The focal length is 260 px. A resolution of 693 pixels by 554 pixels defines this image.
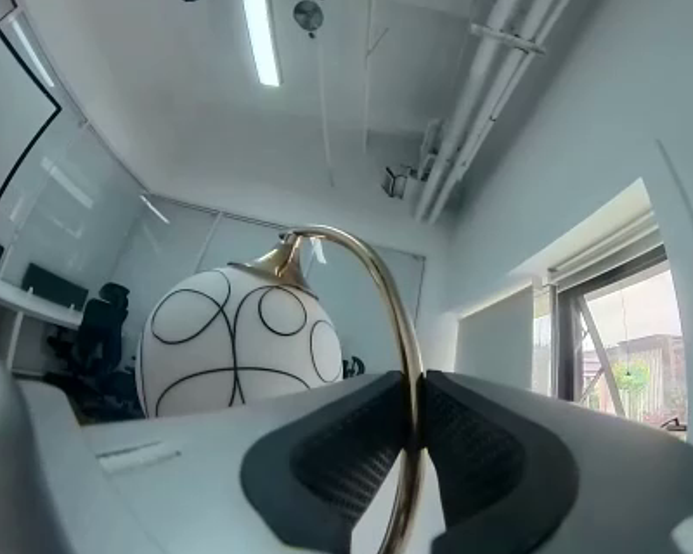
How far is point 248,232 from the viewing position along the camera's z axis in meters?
2.759

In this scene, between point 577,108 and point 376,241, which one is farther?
point 376,241

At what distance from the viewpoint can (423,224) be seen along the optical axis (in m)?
2.648

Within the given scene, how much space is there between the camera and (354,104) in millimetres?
2502

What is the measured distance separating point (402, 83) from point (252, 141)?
1931mm

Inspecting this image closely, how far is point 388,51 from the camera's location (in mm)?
1800

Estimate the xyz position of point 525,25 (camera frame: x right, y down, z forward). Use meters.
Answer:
(0.773, -1.229, 0.710)

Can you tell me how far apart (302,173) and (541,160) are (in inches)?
97.19

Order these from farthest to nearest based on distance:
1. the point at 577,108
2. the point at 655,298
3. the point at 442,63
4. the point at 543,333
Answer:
the point at 442,63
the point at 543,333
the point at 577,108
the point at 655,298

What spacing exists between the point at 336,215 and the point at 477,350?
1.880 m

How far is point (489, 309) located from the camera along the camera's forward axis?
5.490 ft

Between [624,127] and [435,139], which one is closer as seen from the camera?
[624,127]

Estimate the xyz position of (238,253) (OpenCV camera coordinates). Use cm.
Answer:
(-110.2, -21.8, 271.3)

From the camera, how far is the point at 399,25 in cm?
155.0

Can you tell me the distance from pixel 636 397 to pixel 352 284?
7.484ft

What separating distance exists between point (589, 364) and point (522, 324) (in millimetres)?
427

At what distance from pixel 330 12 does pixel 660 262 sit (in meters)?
2.821

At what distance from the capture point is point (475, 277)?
167.8 cm

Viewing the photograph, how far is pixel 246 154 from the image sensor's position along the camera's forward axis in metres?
2.974

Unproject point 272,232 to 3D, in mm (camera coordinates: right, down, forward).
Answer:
(-763, -438, 2742)

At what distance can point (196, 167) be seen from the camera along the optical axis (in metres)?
2.982

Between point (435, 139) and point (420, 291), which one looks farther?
point (420, 291)

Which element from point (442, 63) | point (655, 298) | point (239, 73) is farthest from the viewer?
point (239, 73)
